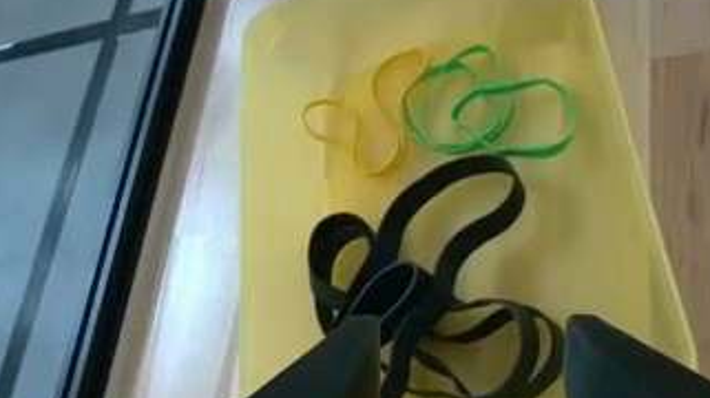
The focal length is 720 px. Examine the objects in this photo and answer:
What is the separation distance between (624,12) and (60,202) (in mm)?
1983

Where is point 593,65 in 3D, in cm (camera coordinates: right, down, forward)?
(12.4, -6.9, 36.4)

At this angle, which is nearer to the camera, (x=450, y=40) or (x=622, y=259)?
(x=622, y=259)

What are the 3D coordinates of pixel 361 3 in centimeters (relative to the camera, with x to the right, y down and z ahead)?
(0.5, -11.0, 40.8)

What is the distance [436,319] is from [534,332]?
0.047 meters

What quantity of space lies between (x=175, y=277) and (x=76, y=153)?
1836 mm

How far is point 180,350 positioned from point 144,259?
0.074m

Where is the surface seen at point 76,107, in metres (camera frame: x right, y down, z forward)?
(-0.829, -0.273, 2.242)

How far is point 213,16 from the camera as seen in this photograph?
1.792 feet

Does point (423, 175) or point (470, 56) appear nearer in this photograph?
point (423, 175)

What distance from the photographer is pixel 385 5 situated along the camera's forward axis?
0.410m

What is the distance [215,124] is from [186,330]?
141mm

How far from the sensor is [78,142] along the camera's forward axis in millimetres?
2169

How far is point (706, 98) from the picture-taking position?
0.327 m

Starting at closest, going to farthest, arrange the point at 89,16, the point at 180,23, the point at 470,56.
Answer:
the point at 470,56
the point at 180,23
the point at 89,16

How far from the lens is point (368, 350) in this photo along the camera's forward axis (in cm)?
9.2

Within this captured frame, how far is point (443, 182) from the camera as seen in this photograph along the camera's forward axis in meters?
0.372

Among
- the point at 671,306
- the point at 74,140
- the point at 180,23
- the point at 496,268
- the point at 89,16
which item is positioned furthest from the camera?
the point at 89,16

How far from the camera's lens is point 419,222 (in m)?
0.376

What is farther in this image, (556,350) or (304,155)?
(304,155)

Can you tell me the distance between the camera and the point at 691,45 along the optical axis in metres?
0.341

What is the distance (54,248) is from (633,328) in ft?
6.468

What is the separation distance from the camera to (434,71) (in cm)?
41.0
